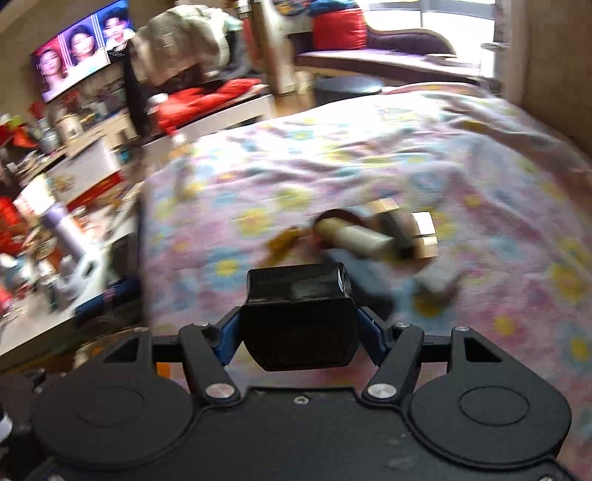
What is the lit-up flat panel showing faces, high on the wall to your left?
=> A television screen
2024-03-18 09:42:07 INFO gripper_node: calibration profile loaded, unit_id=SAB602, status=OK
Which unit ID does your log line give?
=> The log line gives the unit ID as SAB602.
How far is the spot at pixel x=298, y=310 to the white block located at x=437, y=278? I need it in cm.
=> 19.4 centimetres
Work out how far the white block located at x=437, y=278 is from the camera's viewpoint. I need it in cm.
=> 25.6 centimetres
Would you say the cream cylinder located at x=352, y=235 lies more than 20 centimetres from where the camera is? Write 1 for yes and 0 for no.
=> 1
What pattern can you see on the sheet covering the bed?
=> The sheet has a multicoloured floral pattern.
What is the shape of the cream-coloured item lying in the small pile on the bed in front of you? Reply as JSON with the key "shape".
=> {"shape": "cylinder"}
